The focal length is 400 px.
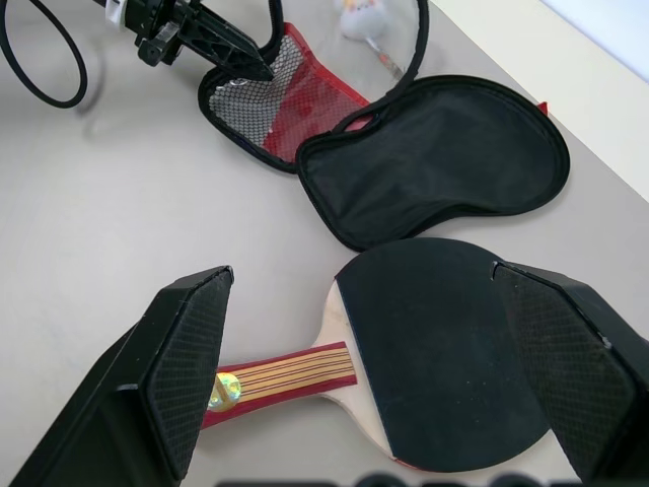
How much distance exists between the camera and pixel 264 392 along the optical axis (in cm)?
20.4

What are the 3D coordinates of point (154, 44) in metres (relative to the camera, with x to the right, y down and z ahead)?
(-0.119, -0.143, 0.284)

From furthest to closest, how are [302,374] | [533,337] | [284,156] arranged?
[284,156] > [302,374] > [533,337]

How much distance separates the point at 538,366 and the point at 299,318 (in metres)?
0.185

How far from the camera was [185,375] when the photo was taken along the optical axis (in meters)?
0.073

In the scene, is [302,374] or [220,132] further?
[220,132]

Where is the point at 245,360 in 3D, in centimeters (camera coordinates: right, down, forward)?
(-4.4, 6.9, 23.5)

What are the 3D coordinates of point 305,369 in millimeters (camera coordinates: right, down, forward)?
(-8, 68, 216)

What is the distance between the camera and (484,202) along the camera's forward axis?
30.9 centimetres

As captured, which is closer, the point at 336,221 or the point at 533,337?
the point at 533,337

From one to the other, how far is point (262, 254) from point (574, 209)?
26.3cm

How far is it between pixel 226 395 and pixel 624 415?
0.564 feet

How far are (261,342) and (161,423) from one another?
0.597 feet

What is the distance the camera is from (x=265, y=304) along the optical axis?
0.846ft

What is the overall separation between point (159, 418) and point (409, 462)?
179mm

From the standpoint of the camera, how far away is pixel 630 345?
0.064 m

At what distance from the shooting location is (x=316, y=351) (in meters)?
0.222

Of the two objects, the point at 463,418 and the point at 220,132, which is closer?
the point at 463,418

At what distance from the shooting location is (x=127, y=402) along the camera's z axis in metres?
0.059

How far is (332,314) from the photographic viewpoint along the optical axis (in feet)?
0.781

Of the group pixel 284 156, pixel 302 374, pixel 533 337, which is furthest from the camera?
pixel 284 156

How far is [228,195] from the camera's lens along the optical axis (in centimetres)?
30.0

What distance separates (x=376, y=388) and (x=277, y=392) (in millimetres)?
54
